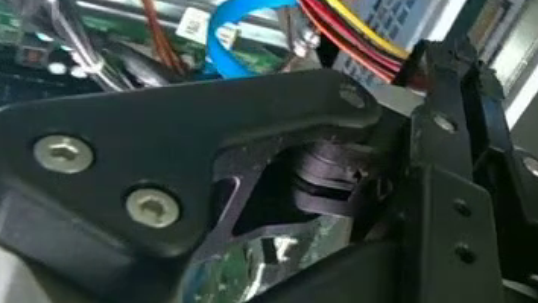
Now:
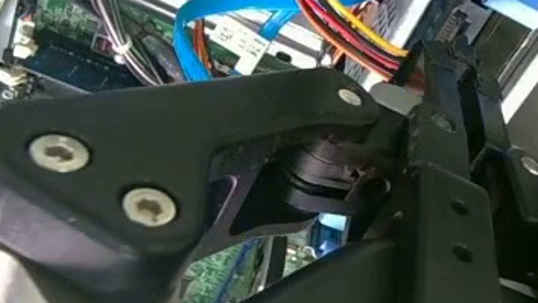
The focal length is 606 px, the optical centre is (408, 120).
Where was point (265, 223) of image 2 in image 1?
on the gripper
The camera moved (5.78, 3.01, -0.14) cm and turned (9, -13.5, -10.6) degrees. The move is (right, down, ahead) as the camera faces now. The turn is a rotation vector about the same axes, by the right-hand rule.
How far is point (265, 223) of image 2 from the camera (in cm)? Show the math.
Match in image 1: it moves with the camera, so can't triangulate
Depth ≈ 11.0 cm
